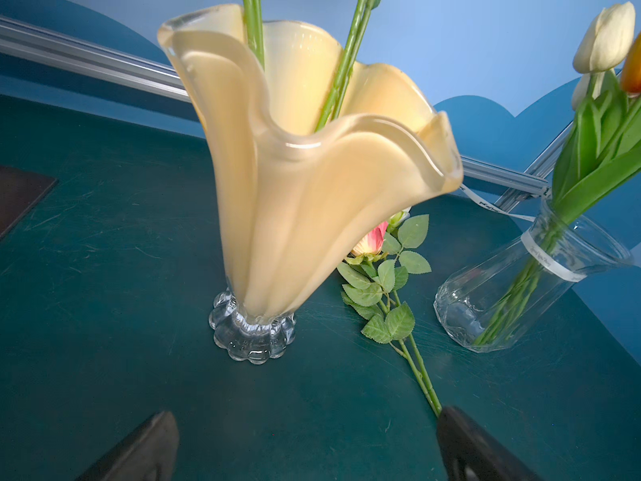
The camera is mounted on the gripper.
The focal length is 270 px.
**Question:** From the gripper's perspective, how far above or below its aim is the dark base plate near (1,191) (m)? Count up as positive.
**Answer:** 0.021

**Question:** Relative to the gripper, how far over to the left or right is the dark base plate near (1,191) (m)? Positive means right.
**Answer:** -0.306

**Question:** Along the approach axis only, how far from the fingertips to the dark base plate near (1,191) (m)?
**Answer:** 0.206

